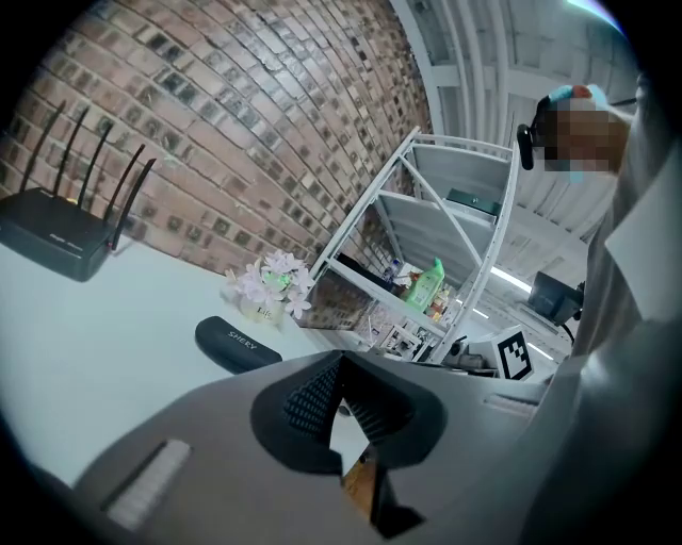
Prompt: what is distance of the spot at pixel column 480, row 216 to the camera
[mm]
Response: 509

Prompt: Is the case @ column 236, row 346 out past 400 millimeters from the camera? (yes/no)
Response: no

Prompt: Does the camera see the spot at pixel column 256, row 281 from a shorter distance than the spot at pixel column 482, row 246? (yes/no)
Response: yes

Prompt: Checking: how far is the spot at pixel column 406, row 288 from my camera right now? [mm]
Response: 741

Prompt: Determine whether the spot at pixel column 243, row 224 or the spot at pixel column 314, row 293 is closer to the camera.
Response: spot at pixel column 243, row 224

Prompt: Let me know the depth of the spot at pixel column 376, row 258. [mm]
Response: 1191

